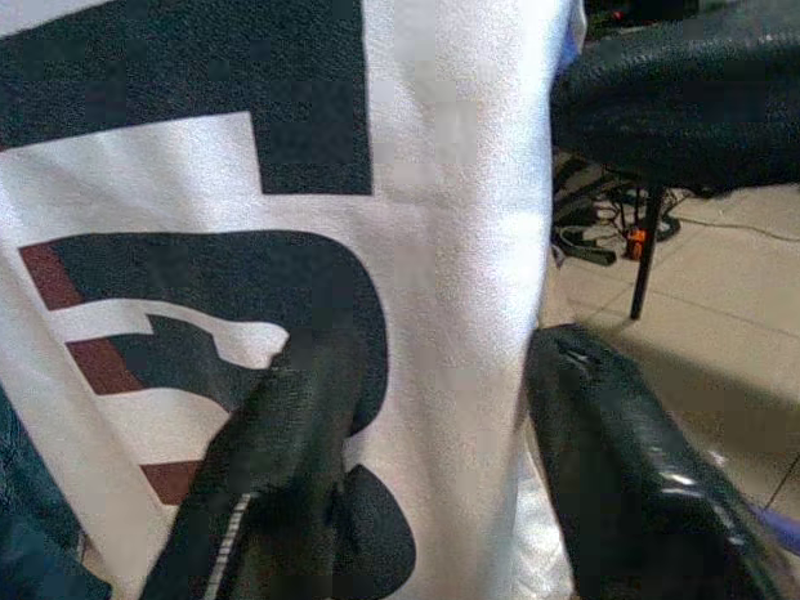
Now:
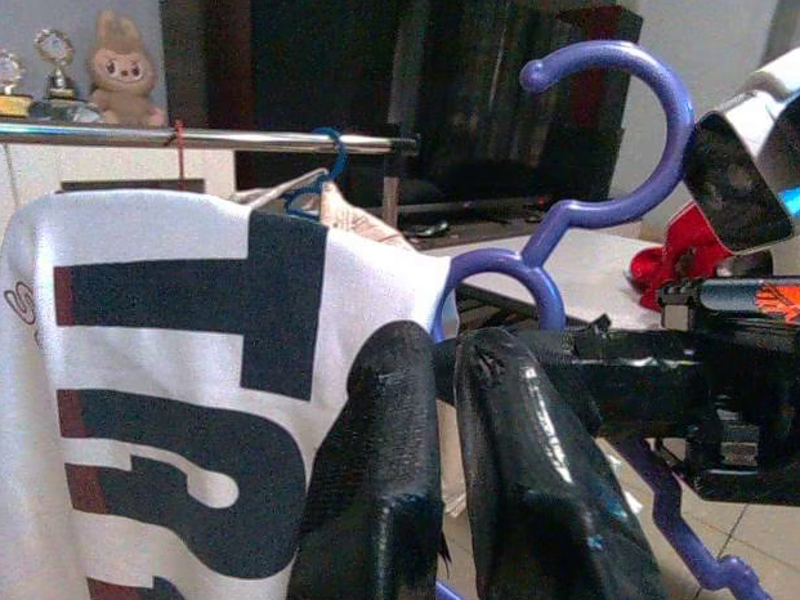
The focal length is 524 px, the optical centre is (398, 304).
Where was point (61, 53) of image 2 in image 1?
out of view
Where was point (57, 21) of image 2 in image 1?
out of view
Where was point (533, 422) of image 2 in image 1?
on the gripper
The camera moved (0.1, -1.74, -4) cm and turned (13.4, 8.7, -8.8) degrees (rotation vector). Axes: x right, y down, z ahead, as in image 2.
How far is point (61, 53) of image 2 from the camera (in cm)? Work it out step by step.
In image 1: out of view, so can't triangulate
Estimated depth ≈ 94.9 cm
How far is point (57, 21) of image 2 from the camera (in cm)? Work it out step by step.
In image 1: out of view, so can't triangulate
Estimated depth ≈ 96.7 cm
